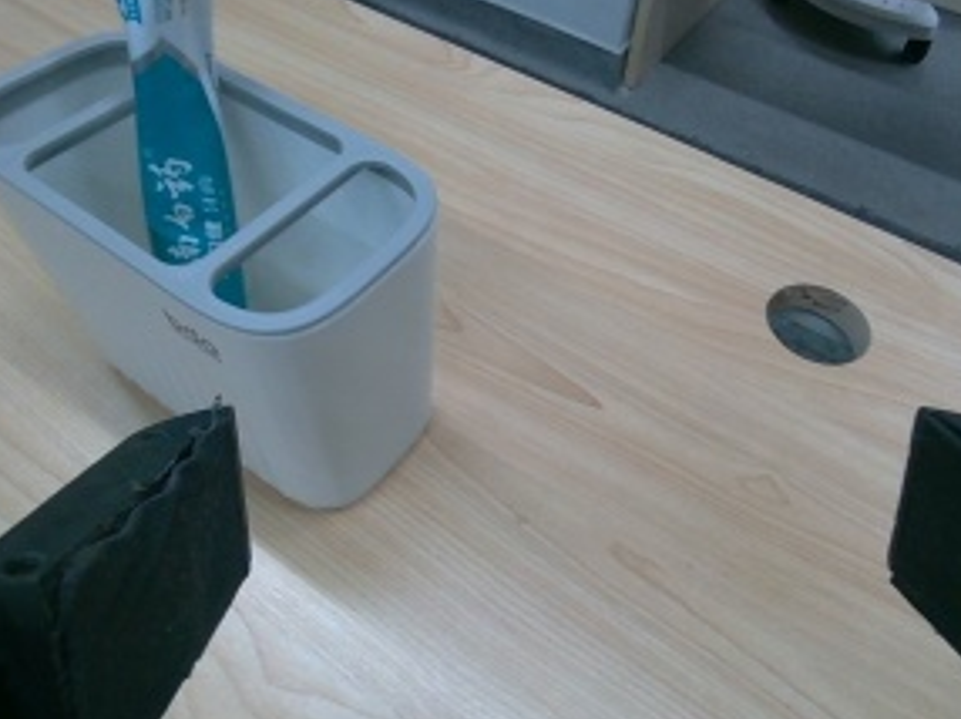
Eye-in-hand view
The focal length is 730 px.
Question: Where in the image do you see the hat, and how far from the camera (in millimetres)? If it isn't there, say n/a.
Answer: n/a

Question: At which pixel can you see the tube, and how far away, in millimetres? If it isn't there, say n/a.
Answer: x=189, y=129, 220 mm

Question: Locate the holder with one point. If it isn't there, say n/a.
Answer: x=233, y=270

